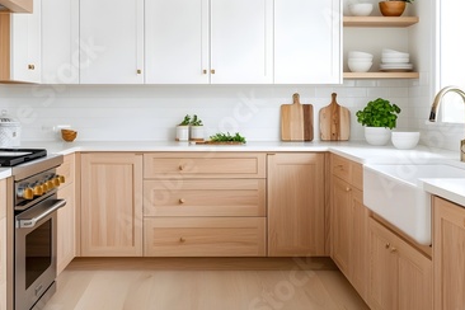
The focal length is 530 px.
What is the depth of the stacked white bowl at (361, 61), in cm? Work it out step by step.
Edge pixels: (347, 61), (373, 61)
Actual size ~ 19.1 cm
Apparent size = 373 - 347 = 26 px
Depth = focal length * actual size / apparent size = 530 * 19.1 / 26 = 389.3 cm
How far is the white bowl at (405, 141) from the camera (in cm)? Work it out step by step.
Edge pixels: (390, 139), (419, 140)
Actual size ~ 18.4 cm
Apparent size = sqrt((419 - 390)**2 + (140 - 139)**2) = 29 px
Depth = focal length * actual size / apparent size = 530 * 18.4 / 29 = 336.3 cm
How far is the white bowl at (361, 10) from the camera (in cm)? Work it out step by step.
Edge pixels: (349, 9), (373, 9)
Actual size ~ 17.4 cm
Apparent size = 373 - 349 = 24 px
Depth = focal length * actual size / apparent size = 530 * 17.4 / 24 = 384.2 cm
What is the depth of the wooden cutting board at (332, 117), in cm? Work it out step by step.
Edge pixels: (334, 92), (333, 141)
Actual size ~ 38.6 cm
Apparent size = sqrt((334 - 333)**2 + (141 - 92)**2) = 49 px
Depth = focal length * actual size / apparent size = 530 * 38.6 / 49 = 417.5 cm
